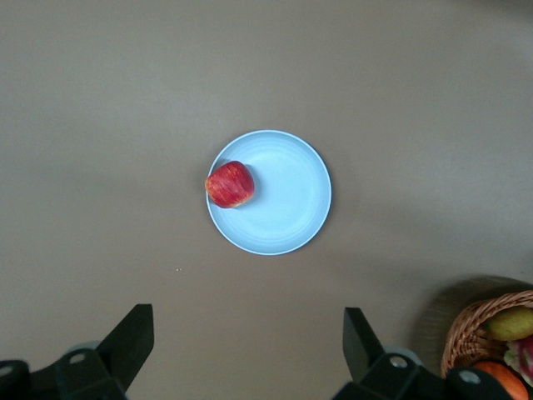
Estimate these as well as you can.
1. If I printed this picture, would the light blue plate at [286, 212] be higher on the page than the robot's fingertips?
yes
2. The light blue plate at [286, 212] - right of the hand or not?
yes
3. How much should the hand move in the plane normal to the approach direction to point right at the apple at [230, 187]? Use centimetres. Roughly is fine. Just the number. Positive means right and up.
(-5, 6)
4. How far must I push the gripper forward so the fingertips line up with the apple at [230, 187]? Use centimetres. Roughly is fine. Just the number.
31
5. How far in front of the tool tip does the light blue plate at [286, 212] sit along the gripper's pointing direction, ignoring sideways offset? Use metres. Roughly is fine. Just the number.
0.37
